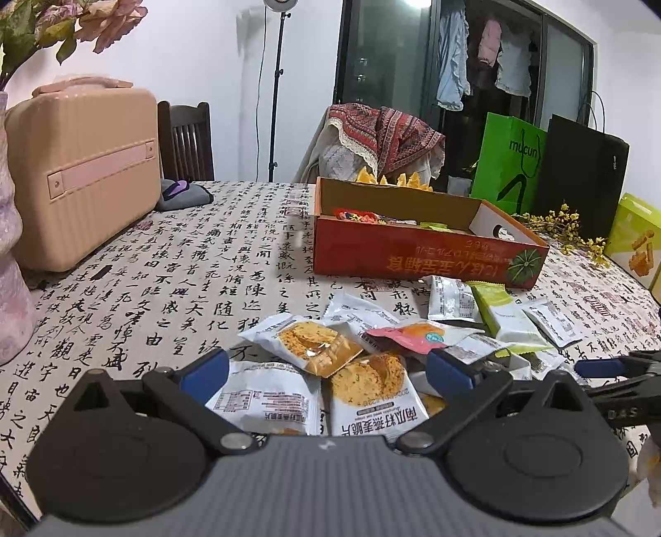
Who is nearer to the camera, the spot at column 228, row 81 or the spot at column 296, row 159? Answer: The closer one is the spot at column 228, row 81.
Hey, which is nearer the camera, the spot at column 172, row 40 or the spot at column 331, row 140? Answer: I'd say the spot at column 172, row 40.
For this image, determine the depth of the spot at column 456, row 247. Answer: About 1.1 ft.
